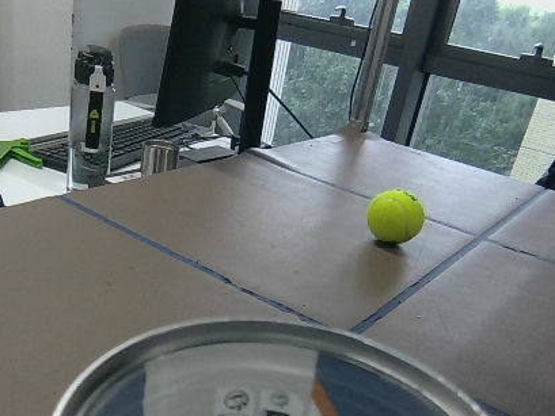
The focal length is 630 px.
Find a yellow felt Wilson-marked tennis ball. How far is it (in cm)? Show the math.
Location: (395, 214)
Edge pixels: (368, 216), (424, 216)
Size in pixels = 424 - 368 = 56 px
Actual size ≈ 6.4 cm
Distance from the camera = focal length · actual size / size in pixels = 630 · 6.4 / 56 = 72.0 cm
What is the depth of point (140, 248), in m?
0.666
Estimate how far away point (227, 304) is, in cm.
58.5
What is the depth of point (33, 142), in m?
1.227
